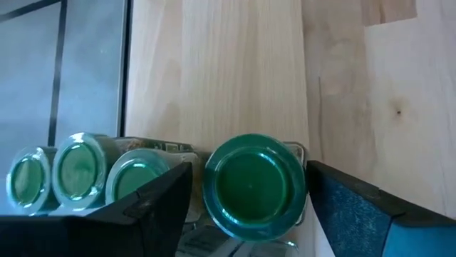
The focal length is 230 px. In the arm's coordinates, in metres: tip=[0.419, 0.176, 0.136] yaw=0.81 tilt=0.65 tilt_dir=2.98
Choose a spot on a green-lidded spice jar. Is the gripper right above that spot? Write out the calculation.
Green-lidded spice jar: pixel (254, 181)
Spot straight below the gripper: (250, 170)
Offset right in the picture ~ 0.006 m
Offset up in the picture ~ -0.004 m
Picture right, in the arm's axes = (cos(yaw), sin(yaw)) = (cos(0.81), sin(0.81)) = (0.689, 0.724)
Picture up, in the arm's axes = (-sin(yaw), cos(yaw)) = (-0.724, 0.689)
Move = offset right * picture right + offset up * picture up = 0.006 * (0.689, 0.724) + (-0.004) * (-0.724, 0.689) = (0.007, 0.002) m
Target = tip + move = (0.419, 0.176) + (0.007, 0.002) = (0.426, 0.178) m
Length of the move = sqrt(0.007**2 + 0.002**2) = 0.007 m
Lined up (within 0.02 m)? 0.007 < 0.02, so yes
